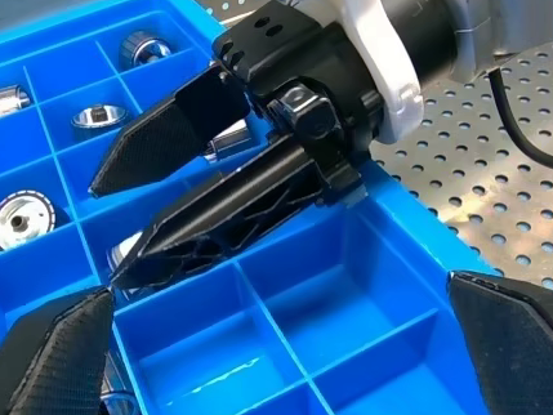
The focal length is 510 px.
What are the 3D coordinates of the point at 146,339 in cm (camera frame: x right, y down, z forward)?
(-5.6, 5.7, 21.3)

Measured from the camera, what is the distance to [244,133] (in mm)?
264

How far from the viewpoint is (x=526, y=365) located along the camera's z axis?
0.266ft

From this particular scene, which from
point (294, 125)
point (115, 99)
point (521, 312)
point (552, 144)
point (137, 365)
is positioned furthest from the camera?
point (552, 144)

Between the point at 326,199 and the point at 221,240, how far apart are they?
39 millimetres

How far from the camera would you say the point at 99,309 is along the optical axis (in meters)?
0.093

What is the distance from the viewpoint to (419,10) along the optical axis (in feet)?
0.577

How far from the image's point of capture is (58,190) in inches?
9.92

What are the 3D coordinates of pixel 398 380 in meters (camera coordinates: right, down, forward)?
(0.051, 0.073, 0.215)

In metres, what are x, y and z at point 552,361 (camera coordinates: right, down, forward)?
(0.039, 0.022, 0.074)

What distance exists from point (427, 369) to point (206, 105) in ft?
0.470

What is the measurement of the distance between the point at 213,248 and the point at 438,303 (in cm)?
8.5

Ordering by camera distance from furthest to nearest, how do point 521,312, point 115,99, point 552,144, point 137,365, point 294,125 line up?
1. point 552,144
2. point 115,99
3. point 137,365
4. point 294,125
5. point 521,312

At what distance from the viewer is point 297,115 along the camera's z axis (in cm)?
15.9

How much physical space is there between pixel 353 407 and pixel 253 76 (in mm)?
137

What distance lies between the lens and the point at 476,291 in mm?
99

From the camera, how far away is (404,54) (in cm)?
16.4

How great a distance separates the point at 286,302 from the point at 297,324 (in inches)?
0.49

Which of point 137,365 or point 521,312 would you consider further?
point 137,365

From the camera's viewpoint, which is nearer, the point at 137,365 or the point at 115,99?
the point at 137,365

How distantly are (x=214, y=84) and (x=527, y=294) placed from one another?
146 mm

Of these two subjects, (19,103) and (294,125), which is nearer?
(294,125)

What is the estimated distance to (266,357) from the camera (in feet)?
0.730
